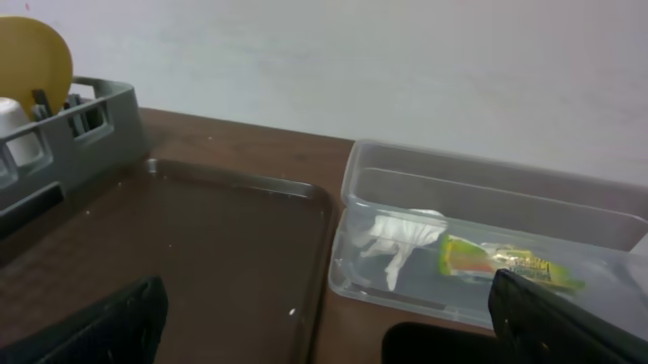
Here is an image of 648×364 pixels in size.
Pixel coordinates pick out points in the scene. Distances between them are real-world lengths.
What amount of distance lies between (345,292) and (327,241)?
7.3cm

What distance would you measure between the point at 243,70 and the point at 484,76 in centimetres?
41.0

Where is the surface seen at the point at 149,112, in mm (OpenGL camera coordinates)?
(-340, 135, -649)

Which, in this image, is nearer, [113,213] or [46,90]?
[113,213]

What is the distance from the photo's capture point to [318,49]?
0.55 meters

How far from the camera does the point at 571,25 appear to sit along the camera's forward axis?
1.555ft

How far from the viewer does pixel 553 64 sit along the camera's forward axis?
19.68 inches

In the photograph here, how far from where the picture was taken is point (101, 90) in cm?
47.7

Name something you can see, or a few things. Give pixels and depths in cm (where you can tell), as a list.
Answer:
- clear bin (486, 172)
- brown tray (204, 254): 33.1 cm

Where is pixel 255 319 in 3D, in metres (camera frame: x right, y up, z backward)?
(-0.054, -0.116, -0.274)

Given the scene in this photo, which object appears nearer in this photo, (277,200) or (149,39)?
(277,200)

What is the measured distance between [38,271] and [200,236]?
5.53 inches

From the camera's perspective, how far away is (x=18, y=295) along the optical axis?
271 mm

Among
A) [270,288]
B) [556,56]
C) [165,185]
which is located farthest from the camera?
[556,56]

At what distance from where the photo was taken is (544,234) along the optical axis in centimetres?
36.4

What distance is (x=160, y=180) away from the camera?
44.0 cm

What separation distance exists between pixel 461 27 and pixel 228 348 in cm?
52.5

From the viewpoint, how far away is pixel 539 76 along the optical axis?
51.1 cm
